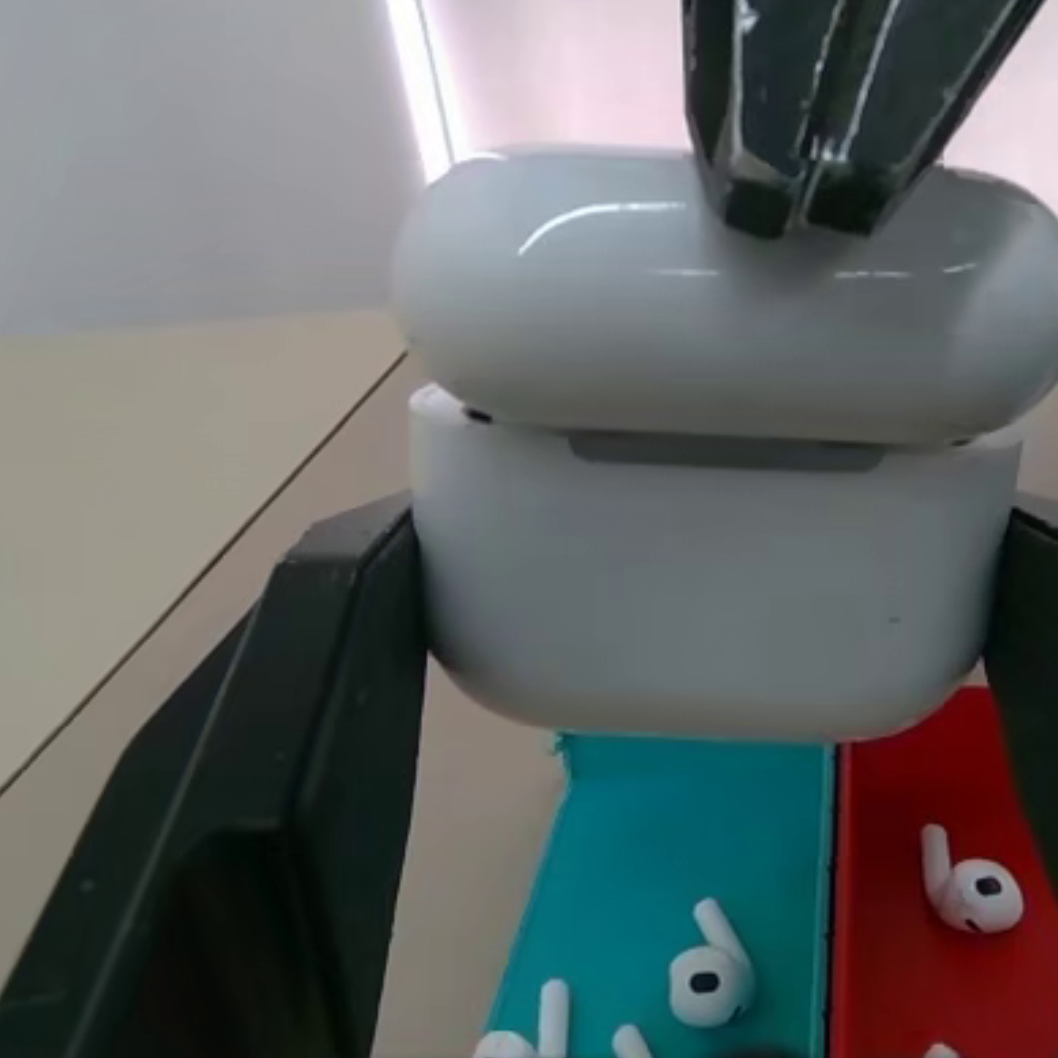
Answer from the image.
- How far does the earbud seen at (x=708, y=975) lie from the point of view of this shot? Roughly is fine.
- 21cm
